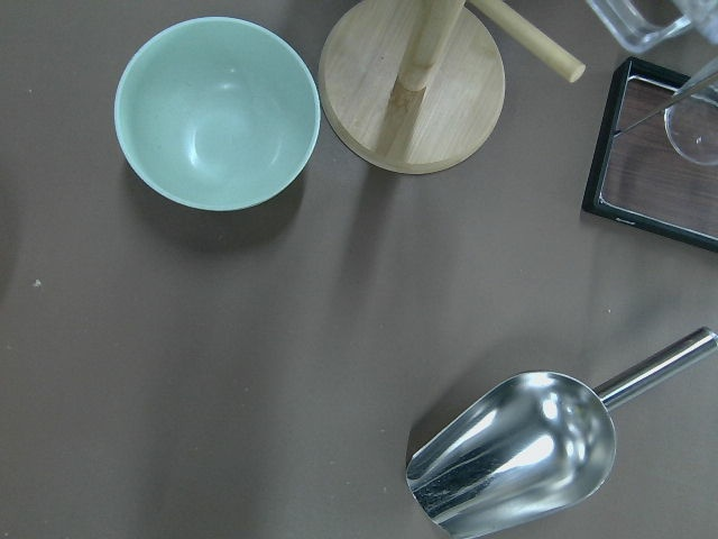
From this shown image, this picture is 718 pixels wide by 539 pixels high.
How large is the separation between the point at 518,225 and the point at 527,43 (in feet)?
0.582

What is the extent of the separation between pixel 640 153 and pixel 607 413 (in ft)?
0.702

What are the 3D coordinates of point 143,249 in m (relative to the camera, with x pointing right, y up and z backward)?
(-0.162, 0.013, -0.386)

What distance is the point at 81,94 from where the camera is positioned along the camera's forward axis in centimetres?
39.4

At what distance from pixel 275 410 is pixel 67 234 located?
0.201m

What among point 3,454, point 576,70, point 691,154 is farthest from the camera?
point 691,154

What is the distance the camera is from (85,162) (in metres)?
0.389

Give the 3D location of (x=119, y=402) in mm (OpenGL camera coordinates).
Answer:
(-173, -97, -373)

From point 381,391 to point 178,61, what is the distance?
280 mm

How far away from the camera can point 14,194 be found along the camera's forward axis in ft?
1.253

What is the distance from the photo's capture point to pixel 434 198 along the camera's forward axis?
411 mm

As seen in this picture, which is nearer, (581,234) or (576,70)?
(576,70)

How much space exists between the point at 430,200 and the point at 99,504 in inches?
12.93

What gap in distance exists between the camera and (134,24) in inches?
15.92

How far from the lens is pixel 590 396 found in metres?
0.365

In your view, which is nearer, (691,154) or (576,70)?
(576,70)

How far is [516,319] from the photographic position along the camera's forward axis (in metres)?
0.407

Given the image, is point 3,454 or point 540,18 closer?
point 3,454

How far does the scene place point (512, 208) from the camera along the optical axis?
1.365 feet

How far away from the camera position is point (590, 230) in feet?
1.378

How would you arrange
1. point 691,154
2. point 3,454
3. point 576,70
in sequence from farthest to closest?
point 691,154 → point 3,454 → point 576,70

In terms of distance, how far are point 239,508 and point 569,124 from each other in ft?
1.293

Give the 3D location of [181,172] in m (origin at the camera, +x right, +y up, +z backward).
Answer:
(-0.129, 0.069, -0.374)
